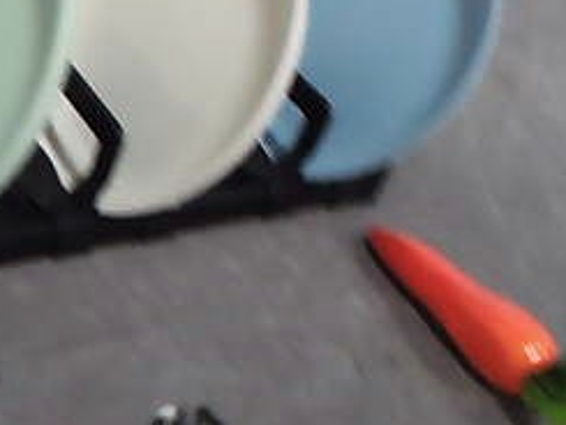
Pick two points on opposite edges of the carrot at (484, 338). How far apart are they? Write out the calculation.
Real span ≈ 4.3 cm
Opposite edges: (469, 366), (507, 300)
Apparent span = sqrt((507 - 469)^2 + (366 - 300)^2) = 76 px
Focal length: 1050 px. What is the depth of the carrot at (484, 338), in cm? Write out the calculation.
Distance = focal length * real span / apparent span = 1050 * 4.3 / 76 = 59.4 cm
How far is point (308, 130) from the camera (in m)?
0.644
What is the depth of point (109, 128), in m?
0.545
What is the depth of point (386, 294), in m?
0.611
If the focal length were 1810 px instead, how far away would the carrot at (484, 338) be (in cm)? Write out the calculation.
Distance = focal length * real span / apparent span = 1810 * 4.3 / 76 = 102.4 cm
